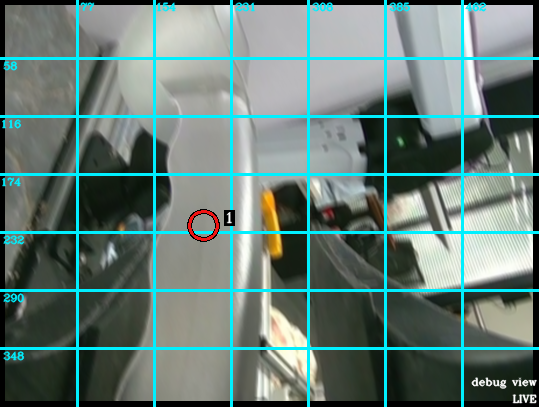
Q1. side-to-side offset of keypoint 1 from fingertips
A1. About 0.9 cm to the left, I think.

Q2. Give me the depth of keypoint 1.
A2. That's 13.5 cm.

